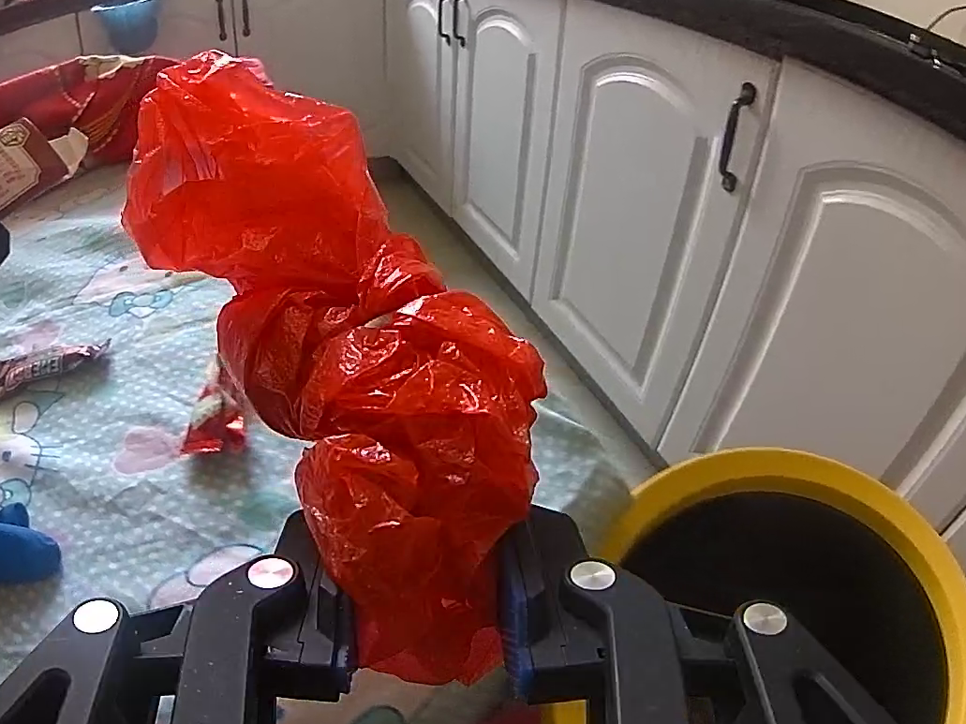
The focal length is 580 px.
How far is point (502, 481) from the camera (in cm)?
8.8
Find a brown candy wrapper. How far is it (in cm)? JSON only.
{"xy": [47, 364], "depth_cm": 26.4}
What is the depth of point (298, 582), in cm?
7.7
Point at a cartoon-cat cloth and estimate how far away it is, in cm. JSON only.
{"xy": [108, 458], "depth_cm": 23.4}
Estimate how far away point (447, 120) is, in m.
1.25
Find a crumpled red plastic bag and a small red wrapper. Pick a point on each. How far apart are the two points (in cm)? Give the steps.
Crumpled red plastic bag: at (342, 308), depth ≈ 10.9 cm
Small red wrapper: at (215, 430), depth ≈ 23.7 cm
Gap in the image plane ≈ 9.1 cm
Depth gap = 23.7 − 10.9 = 12.8 cm
Straight-line distance = √(gap in the image plane² + depth gap²) = √(9.1² + 12.8²) = 15.7 cm
